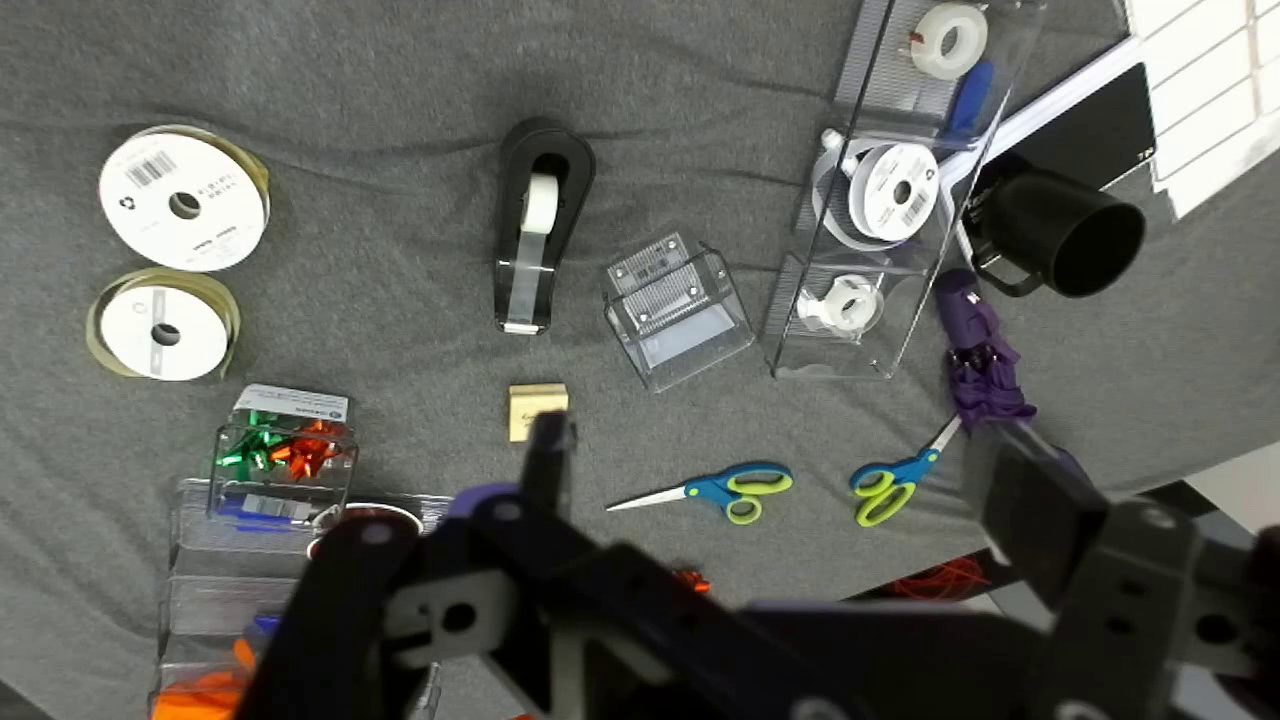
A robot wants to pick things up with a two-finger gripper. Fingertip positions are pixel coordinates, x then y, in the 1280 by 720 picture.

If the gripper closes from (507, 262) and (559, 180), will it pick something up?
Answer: No

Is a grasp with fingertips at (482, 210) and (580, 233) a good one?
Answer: Yes

